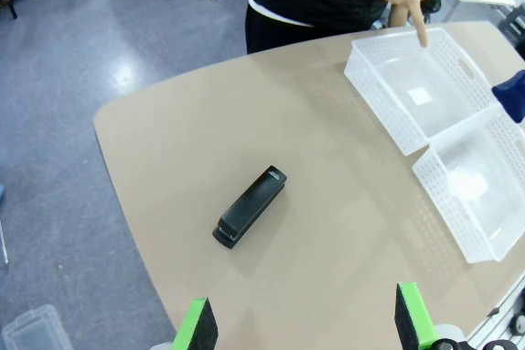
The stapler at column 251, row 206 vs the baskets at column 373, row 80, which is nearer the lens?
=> stapler
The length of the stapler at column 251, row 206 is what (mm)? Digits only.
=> 119
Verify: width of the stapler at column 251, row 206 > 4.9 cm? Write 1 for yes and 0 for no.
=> 0
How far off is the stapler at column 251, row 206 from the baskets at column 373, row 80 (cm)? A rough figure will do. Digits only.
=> 30
